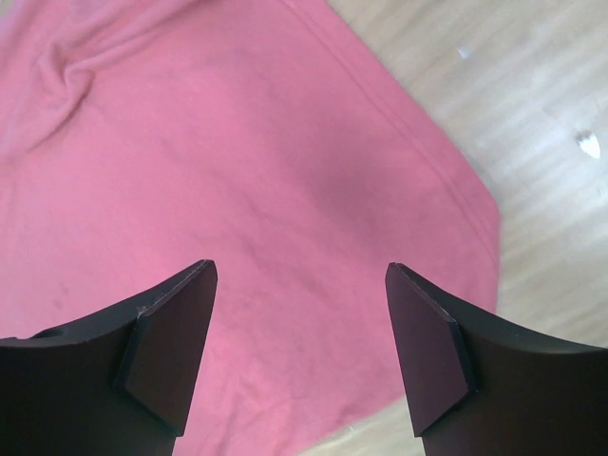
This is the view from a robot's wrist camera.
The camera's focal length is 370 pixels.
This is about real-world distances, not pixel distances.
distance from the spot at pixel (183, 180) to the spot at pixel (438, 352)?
0.256 m

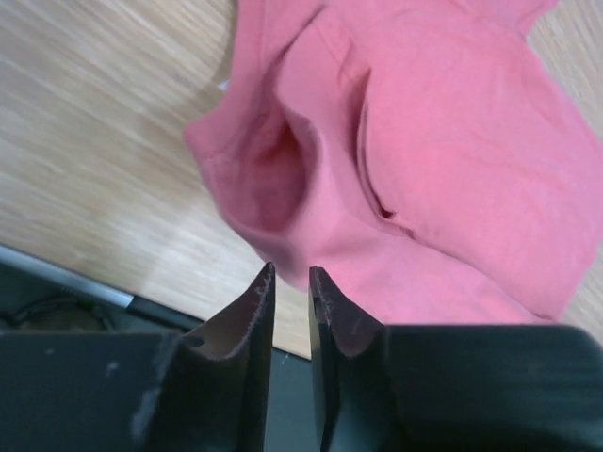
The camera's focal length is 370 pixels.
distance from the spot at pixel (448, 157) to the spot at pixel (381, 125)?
0.095 m

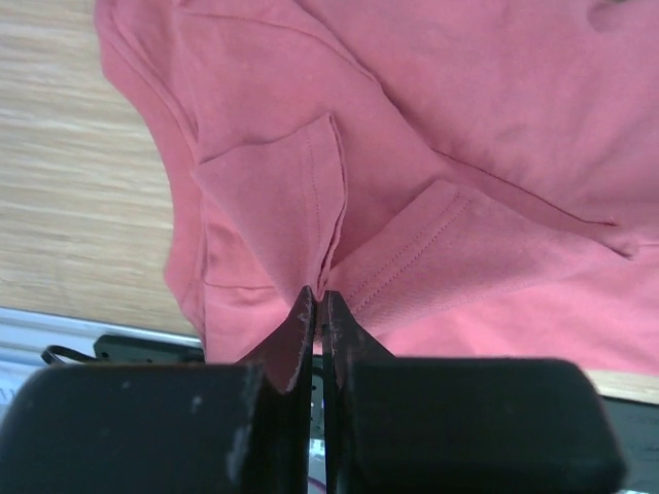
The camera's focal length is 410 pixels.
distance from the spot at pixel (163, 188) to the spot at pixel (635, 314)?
0.334 m

